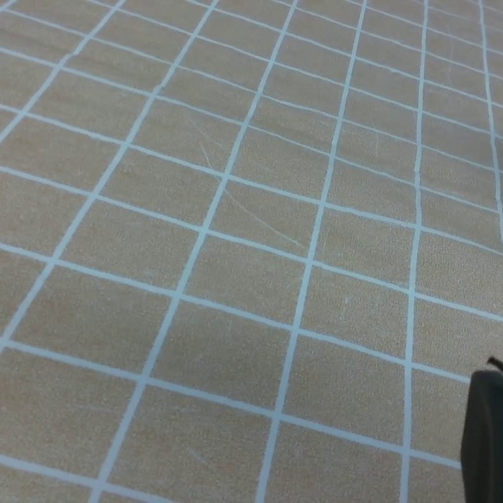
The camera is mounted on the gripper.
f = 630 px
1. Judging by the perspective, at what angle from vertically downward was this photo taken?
45°.
